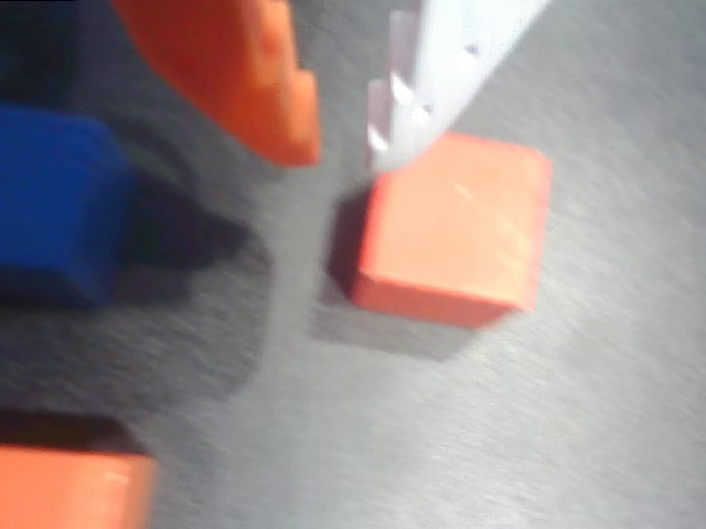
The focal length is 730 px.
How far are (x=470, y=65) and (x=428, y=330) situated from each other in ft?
0.274

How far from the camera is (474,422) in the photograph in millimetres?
151

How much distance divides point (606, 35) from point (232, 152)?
0.100m

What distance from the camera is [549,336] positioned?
0.158 m

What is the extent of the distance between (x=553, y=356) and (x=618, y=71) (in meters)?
0.076

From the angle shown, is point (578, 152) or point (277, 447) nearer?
point (277, 447)

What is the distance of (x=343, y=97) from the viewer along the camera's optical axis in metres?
0.171

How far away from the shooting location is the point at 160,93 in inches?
6.57

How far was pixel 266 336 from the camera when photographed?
15.2 cm

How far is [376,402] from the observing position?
0.150 meters

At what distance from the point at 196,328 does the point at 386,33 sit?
8.5cm

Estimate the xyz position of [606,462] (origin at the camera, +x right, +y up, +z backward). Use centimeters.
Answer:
(4.9, -4.3, -15.1)

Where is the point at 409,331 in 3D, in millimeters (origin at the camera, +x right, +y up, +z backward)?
(7, -15, -155)

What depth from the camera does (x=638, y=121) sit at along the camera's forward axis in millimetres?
176

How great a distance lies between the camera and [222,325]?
0.152 m

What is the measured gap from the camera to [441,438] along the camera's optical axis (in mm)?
149

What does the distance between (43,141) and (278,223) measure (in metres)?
0.052

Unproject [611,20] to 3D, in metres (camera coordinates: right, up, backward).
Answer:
(0.061, 0.063, -0.184)

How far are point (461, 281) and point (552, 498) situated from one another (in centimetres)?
5.4

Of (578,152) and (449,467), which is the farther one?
(578,152)

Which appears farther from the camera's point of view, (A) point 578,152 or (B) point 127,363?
(A) point 578,152
